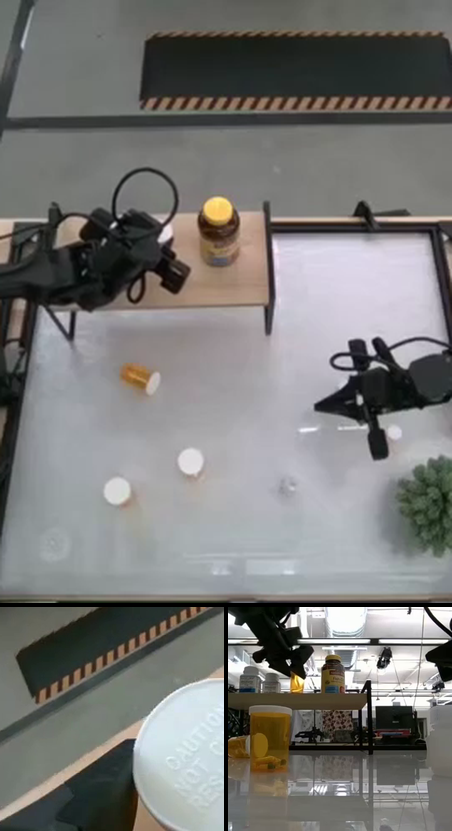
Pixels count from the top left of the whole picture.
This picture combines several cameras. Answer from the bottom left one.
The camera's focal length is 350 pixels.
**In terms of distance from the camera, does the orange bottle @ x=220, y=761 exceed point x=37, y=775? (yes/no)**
no

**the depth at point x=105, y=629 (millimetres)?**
It's about 1938 millimetres away.

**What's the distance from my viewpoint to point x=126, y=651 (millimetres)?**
It's roughly 1754 millimetres from the lens.

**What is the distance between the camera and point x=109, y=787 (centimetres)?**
Roughly 7.7 centimetres from the viewpoint.

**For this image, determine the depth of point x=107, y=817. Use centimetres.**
The depth is 7.6 centimetres.

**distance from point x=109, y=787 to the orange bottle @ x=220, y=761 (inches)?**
My estimate is 1.1 inches.

